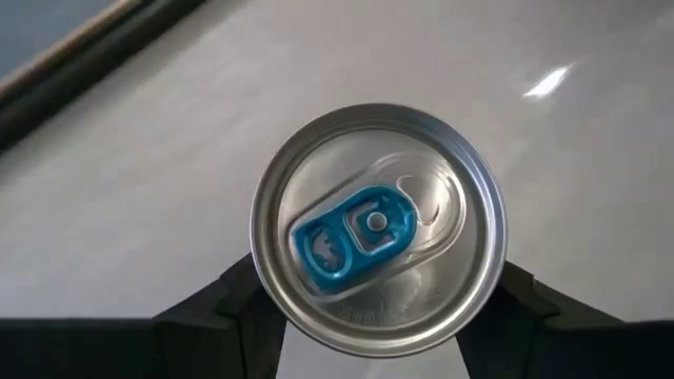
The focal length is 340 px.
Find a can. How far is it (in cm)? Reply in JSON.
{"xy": [382, 293], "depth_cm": 7.5}
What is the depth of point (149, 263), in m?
0.200
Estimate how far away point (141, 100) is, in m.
0.223
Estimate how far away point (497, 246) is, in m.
0.073
